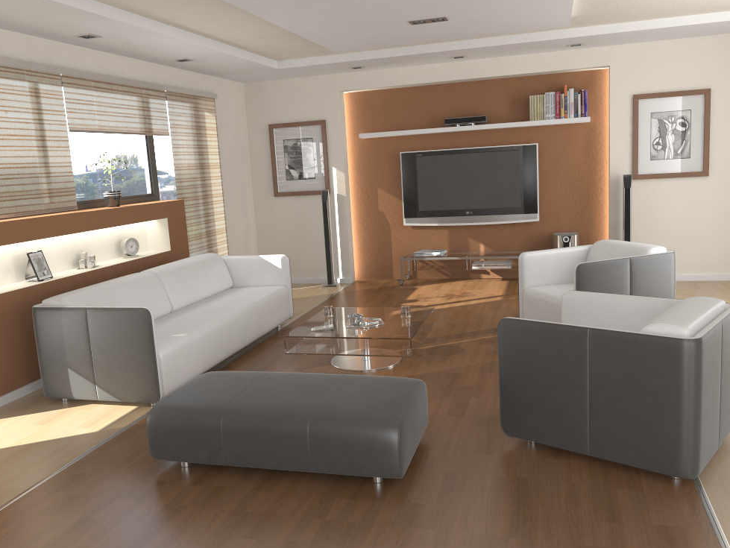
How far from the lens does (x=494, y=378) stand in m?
4.36

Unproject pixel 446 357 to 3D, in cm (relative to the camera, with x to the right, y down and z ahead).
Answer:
(60, 62, 488)

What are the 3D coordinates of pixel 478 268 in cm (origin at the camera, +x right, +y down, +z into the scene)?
(130, -6, 759)

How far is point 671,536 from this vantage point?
2.48 metres

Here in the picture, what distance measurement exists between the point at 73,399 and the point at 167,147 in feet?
10.9

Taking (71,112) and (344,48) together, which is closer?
(71,112)

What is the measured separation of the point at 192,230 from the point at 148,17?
252 centimetres

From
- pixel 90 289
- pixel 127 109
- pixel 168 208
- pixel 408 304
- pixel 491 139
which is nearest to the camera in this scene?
pixel 90 289

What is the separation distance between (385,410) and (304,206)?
214 inches

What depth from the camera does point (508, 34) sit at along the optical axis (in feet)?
21.0

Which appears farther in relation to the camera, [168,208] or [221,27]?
[168,208]

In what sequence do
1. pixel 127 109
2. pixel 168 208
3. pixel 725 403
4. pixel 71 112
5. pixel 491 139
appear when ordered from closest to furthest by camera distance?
pixel 725 403, pixel 71 112, pixel 127 109, pixel 168 208, pixel 491 139

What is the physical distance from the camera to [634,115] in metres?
6.98

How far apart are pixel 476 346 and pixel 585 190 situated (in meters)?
3.25

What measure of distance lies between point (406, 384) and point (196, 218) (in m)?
4.32

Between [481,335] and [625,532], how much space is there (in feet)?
9.67

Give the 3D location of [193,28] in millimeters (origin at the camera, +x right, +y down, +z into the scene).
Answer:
(-1375, -1968, 5285)

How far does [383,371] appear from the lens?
4.63m

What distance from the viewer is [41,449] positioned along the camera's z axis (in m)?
3.62

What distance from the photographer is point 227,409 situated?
3.14m

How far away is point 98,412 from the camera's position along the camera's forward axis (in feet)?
13.6

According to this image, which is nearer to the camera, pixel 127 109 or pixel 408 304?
pixel 127 109

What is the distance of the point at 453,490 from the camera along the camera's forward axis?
9.59 ft
